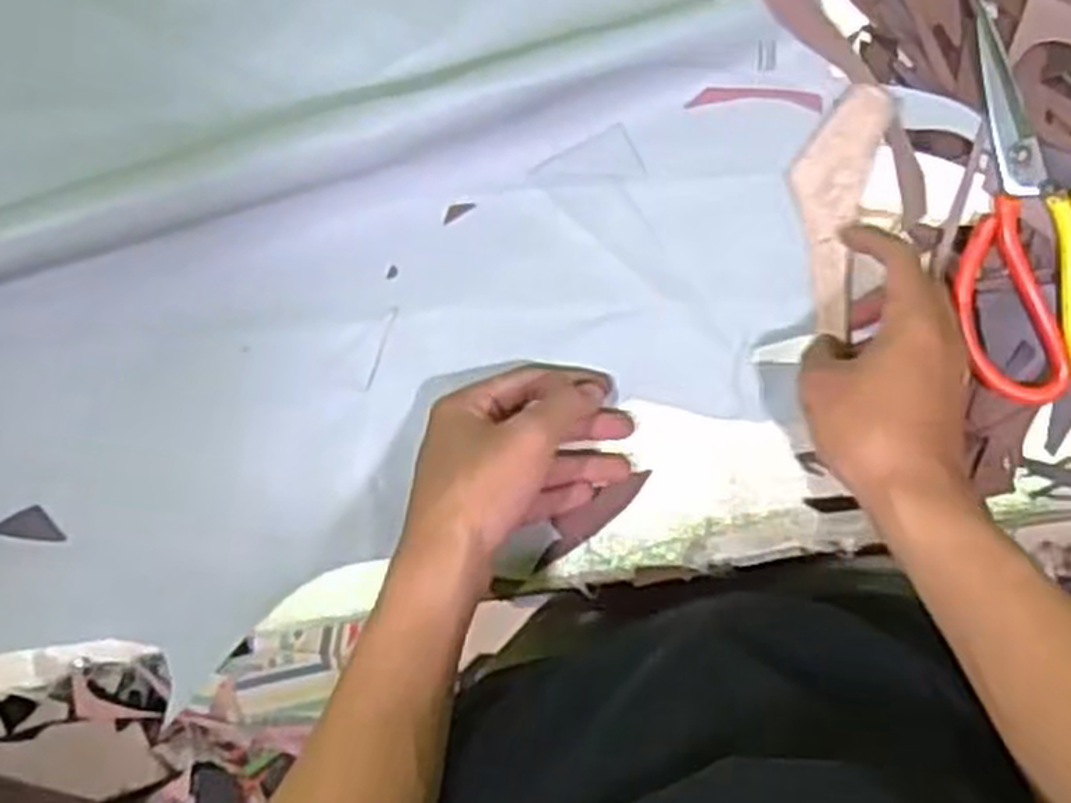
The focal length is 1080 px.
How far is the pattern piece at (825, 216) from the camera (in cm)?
58.2
